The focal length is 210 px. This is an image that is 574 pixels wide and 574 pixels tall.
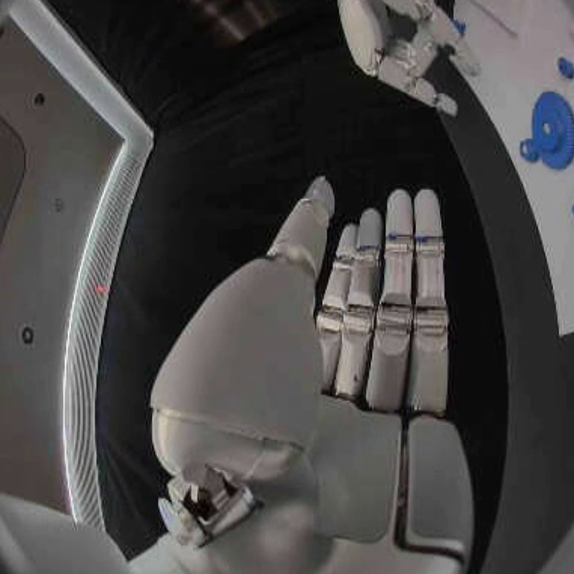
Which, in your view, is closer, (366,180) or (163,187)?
(366,180)

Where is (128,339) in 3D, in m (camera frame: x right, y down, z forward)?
(-0.798, 0.221, 0.855)

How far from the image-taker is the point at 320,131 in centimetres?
76.4

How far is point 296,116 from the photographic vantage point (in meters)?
0.835

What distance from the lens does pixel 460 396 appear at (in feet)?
1.242

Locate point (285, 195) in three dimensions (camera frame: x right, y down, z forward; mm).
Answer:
(-6, -274, 739)

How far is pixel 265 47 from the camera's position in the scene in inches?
39.15

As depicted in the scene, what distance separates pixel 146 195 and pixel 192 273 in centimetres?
75.2

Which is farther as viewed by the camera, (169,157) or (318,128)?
(169,157)

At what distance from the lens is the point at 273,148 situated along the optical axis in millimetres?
826

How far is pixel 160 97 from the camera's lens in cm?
112.3

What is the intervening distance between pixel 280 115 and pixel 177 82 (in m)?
0.952

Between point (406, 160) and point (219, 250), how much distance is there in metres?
0.753

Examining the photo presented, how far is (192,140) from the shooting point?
1091 millimetres

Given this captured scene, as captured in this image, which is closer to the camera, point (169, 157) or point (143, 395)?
point (143, 395)

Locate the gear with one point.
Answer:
(550,130)

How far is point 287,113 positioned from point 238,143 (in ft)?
0.875

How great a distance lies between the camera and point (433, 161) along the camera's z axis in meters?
0.570
